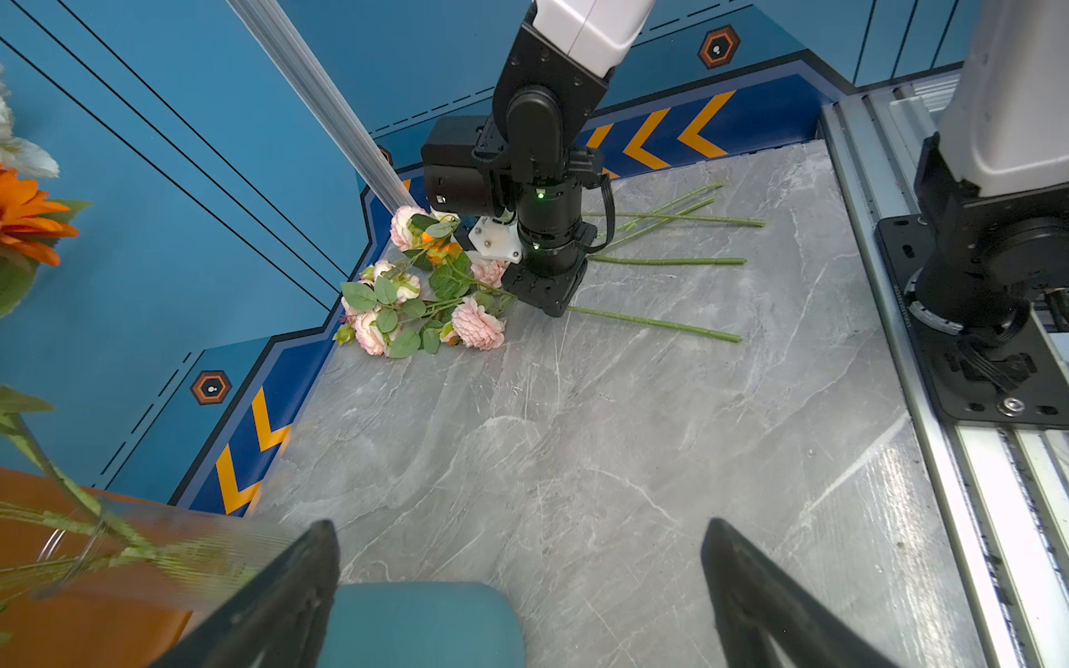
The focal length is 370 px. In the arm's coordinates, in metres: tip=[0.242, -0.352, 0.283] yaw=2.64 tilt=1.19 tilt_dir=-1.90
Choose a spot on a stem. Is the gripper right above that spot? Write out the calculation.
Stem: at (618, 316)
Going straight down, the gripper lands at: (655, 617)
Gap right in the image ~ 0.020 m (measured in the arm's xy plane; from this camera angle, the point appears left of the landing spot)
Gap up in the image ~ 0.270 m
Image right, in the arm's axes = (cos(yaw), sin(yaw)) = (cos(2.64), sin(2.64)) = (-0.877, 0.481)
Image up, in the arm's axes = (-sin(yaw), cos(yaw)) = (-0.481, -0.877)
Move = gap right * image right + gap up * image up = 0.020 * (-0.877, 0.481) + 0.270 * (-0.481, -0.877) = (-0.147, -0.227) m
New position = tip + move = (0.242, -0.352) + (-0.147, -0.227) = (0.095, -0.579) m
Distance to move = sqrt((-0.147)**2 + (-0.227)**2) = 0.270 m
Lined up (within 0.02 m)? 0.270 >= 0.02, so no
